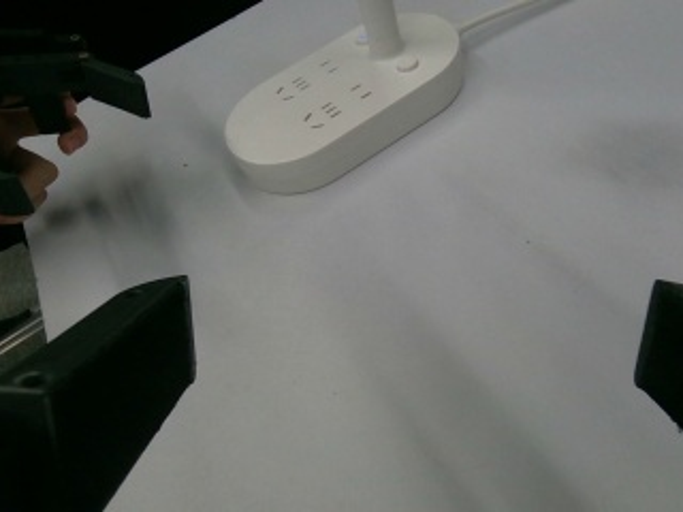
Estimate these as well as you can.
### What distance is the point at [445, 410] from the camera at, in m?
0.21 m.

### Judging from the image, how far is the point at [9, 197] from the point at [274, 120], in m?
0.16 m.

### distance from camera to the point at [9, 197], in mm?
216 mm.

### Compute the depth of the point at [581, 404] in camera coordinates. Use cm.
19 cm.

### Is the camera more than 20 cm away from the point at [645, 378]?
Nope.

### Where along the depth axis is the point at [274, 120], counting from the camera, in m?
0.32 m.

